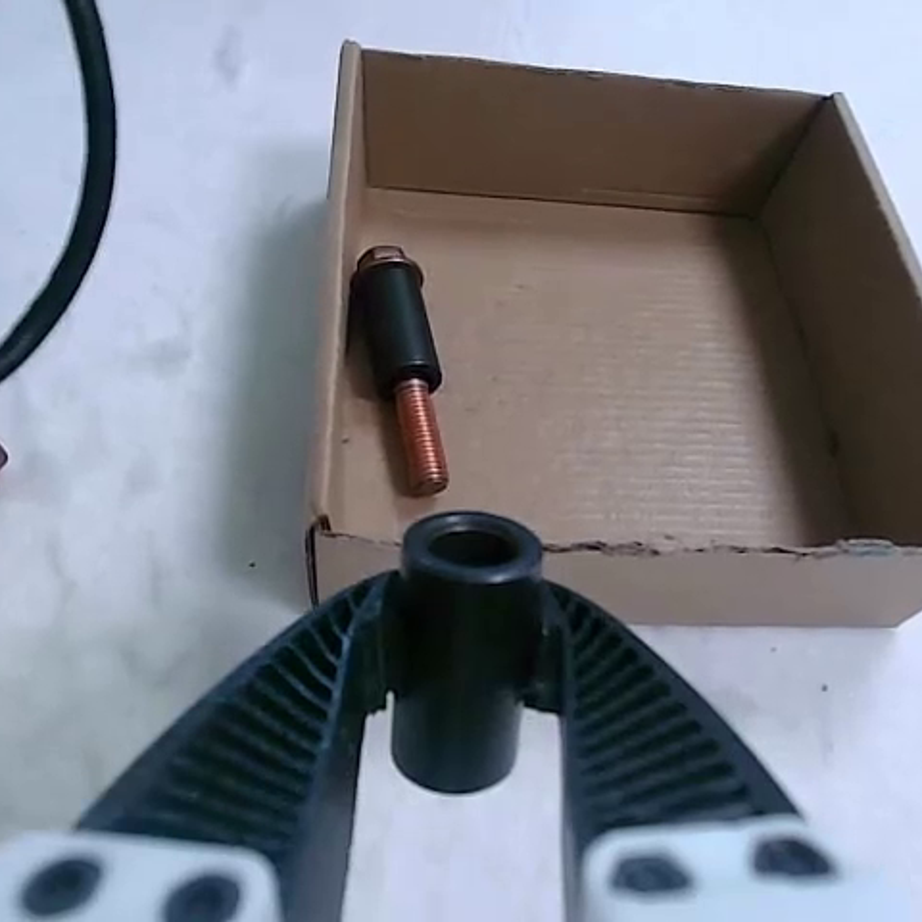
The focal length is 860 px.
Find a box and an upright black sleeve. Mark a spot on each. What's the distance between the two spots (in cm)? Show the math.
Box: pixel (673, 575), depth ≈ 19.6 cm
Upright black sleeve: pixel (467, 663), depth ≈ 12.5 cm
Offset in the image plane ≈ 4.4 cm
Depth offset = 19.6 - 12.5 = 7.1 cm
Total distance = √(offset in the image plane² + depth offset²) = √(4.4² + 7.1²) = 8.4 cm
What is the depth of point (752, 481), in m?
0.254
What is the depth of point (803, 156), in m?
0.288
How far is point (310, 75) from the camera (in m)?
0.339
